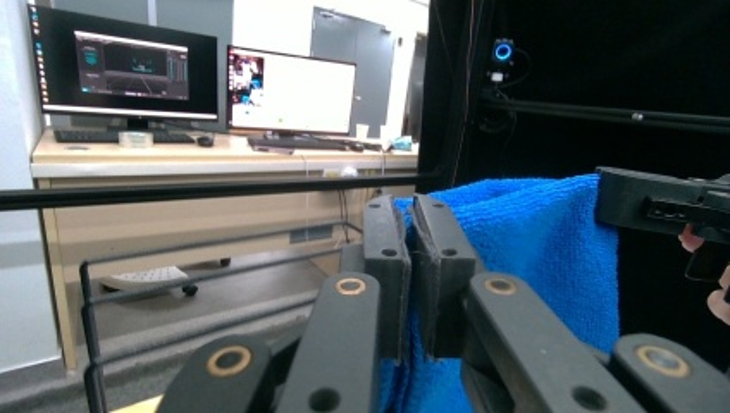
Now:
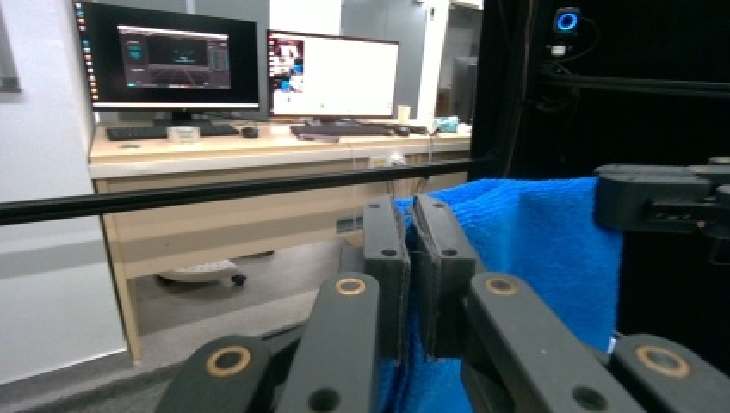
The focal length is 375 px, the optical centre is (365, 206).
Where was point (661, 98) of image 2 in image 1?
[582, 123]
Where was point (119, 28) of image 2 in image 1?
[76, 34]
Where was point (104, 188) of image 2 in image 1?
[46, 187]
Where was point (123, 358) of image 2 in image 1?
[55, 367]
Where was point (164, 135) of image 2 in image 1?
[116, 139]
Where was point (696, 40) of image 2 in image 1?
[606, 73]
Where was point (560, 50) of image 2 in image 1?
[498, 77]
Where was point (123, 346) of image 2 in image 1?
[56, 355]
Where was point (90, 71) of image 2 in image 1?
[42, 74]
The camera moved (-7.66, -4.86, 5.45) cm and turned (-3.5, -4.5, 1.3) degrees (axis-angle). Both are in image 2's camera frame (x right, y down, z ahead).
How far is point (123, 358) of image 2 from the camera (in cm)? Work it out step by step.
In image 1: (55, 367)
Lens distortion: small
Corrected for the turn = (55, 367) rotated by (3.5, 4.5, -1.3) degrees = (111, 338)
Shift in y = 338 - 358 = -20 px
Pixels from centre = 338 - 206 = 132 px
Depth = (focal length * move down - pixels from centre * move ahead) / shift = (375 * (-4.86) - 132 * 5.45) / (-20) = (-1822.5 - 719.4) / (-20) = -2541.9 / (-20) = 127.1 cm
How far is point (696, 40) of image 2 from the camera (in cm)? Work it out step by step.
In image 1: (606, 73)
Lens distortion: small
Corrected for the turn = (606, 73) rotated by (3.5, 4.5, -1.3) degrees = (653, 32)
Shift in x = 653 - 696 = -43 px
Pixels from centre = 653 - 365 = 288 px
Depth = (focal length * move right - pixels from centre * move ahead) / shift = (375 * (-7.66) - 288 * 5.45) / (-43) = (-2872.5 - 1569.6) / (-43) = -4442.1 / (-43) = 103.3 cm
